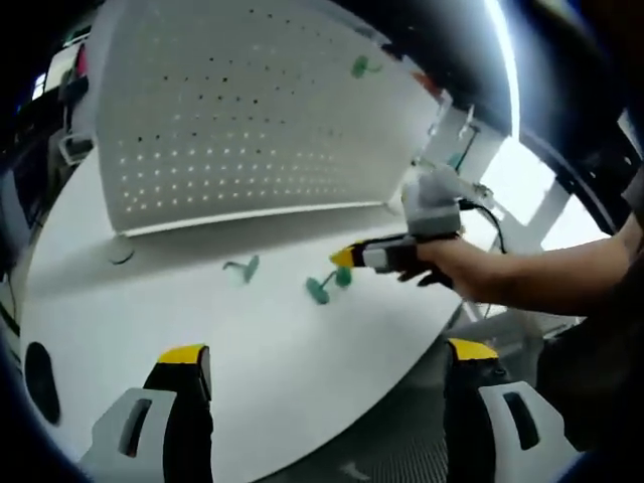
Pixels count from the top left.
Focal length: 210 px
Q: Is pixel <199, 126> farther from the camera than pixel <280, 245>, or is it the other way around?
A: pixel <280, 245>
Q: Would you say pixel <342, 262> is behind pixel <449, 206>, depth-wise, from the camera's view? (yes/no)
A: yes
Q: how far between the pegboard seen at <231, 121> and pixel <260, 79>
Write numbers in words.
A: seven centimetres
